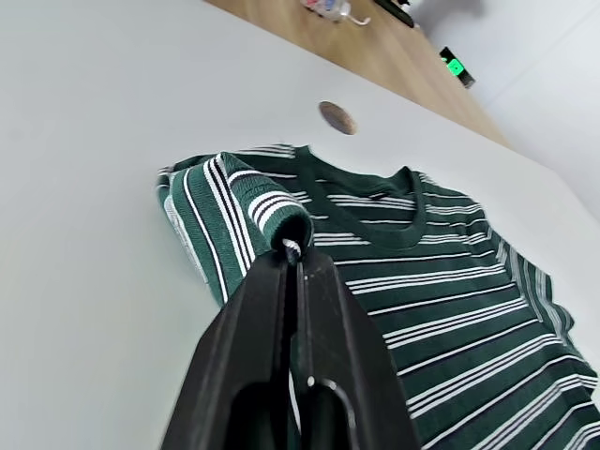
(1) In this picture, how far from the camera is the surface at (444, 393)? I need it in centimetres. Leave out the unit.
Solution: 17.8
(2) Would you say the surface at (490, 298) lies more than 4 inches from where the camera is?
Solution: Yes
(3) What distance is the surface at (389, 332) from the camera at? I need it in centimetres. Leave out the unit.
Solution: 17.6
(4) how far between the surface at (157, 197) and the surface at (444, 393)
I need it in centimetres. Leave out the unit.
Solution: 20.9
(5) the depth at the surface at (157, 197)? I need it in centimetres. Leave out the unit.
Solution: 16.0
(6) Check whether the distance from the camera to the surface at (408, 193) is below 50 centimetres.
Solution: Yes
